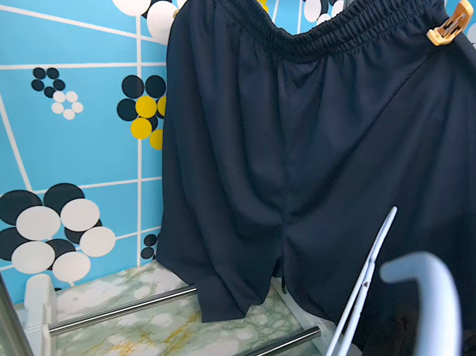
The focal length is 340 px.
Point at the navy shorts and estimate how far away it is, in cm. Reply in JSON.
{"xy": [324, 126], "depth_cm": 36.8}
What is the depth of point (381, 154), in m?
0.36
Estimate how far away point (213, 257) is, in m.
0.56
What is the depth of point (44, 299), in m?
0.51
